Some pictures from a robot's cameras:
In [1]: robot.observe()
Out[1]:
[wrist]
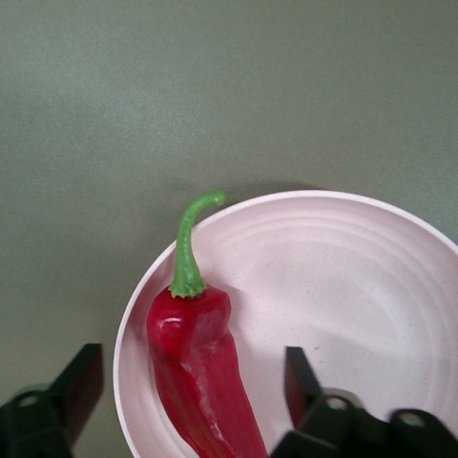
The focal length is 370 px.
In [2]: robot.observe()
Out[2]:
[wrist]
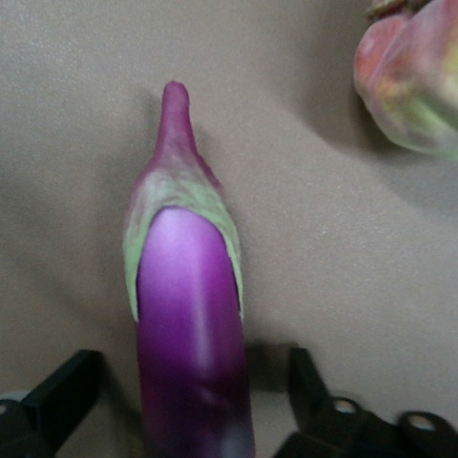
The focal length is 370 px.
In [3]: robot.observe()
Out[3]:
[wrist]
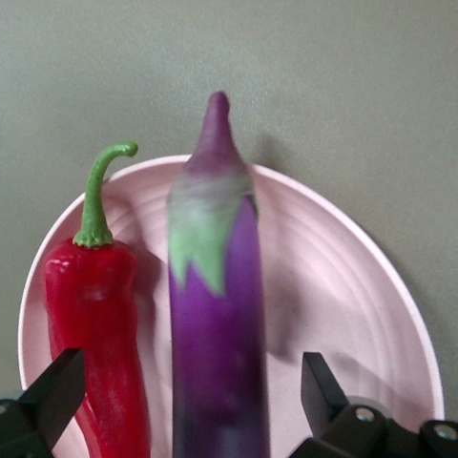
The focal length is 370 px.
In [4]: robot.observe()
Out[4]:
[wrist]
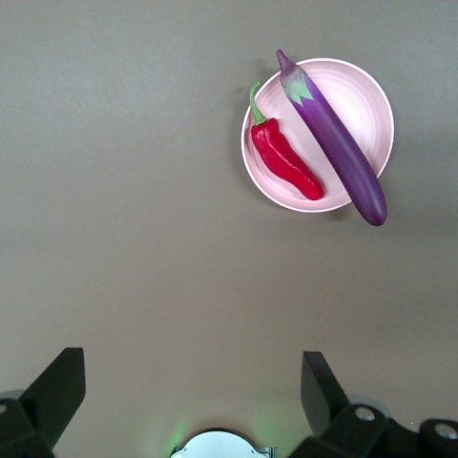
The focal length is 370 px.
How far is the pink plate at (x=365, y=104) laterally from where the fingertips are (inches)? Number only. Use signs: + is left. -8.1
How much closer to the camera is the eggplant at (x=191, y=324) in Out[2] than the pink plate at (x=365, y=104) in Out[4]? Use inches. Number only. 15.1
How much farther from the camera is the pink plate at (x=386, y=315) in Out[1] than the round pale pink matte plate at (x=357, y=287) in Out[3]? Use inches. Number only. 2.0
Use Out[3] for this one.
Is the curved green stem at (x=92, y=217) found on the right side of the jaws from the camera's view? no
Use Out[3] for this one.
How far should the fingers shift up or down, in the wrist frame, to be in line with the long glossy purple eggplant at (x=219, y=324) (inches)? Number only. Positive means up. +1.3
